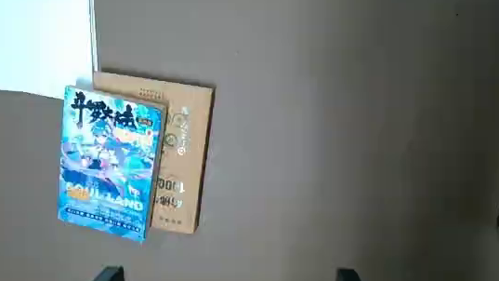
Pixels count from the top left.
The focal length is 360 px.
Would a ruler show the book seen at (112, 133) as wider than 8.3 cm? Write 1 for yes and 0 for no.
1
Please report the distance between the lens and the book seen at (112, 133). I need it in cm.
51.0 cm from the camera.
